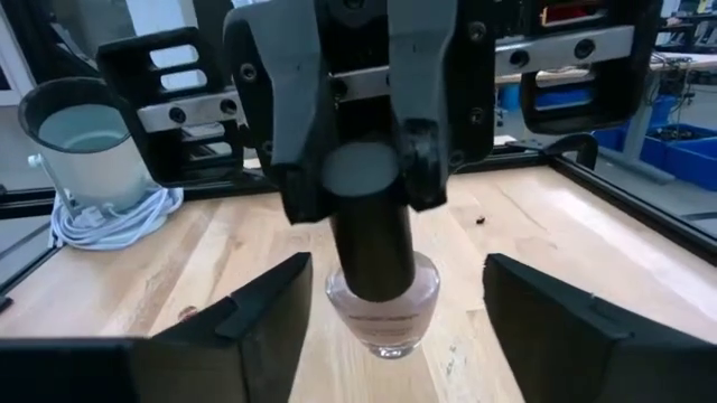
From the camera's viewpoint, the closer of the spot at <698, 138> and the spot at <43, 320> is the spot at <43, 320>.
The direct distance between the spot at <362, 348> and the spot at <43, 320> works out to 30 centimeters.
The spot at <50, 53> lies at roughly 46 centimeters from the camera.
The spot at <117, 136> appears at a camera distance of 45 centimeters.
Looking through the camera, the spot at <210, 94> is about 13 centimeters away.
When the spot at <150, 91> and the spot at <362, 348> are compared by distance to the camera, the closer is the spot at <150, 91>.
